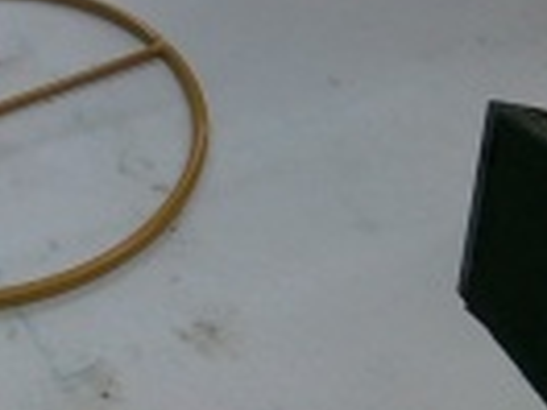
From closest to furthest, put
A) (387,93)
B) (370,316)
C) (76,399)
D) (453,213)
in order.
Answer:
(76,399)
(370,316)
(453,213)
(387,93)

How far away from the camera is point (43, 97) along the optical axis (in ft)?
1.041

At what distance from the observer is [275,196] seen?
0.986ft

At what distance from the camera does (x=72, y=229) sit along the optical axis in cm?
28.0

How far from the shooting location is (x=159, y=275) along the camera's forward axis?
27.3cm

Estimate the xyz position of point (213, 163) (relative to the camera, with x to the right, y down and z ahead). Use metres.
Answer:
(-0.021, -0.014, 0.307)

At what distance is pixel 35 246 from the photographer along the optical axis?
27.4 cm

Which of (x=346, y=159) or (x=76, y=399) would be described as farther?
(x=346, y=159)

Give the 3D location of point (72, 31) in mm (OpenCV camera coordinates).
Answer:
(-78, -68, 345)

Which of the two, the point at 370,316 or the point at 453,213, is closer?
the point at 370,316

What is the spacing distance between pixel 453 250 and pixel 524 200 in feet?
0.644

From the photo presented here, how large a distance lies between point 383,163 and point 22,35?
14.3 centimetres

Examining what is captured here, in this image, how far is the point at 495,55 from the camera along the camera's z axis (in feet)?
1.193

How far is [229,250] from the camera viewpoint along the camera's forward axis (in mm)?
283

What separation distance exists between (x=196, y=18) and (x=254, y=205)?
10.0 centimetres

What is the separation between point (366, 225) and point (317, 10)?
11.3cm

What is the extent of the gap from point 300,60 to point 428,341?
0.124 m

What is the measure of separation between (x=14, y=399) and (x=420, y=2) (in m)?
0.234

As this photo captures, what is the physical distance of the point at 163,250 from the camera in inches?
11.00

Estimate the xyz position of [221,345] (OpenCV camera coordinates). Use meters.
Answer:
(-0.015, 0.039, 0.261)

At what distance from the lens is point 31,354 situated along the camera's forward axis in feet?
0.815

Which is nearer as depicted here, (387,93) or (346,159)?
(346,159)

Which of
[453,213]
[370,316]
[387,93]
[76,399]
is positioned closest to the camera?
[76,399]
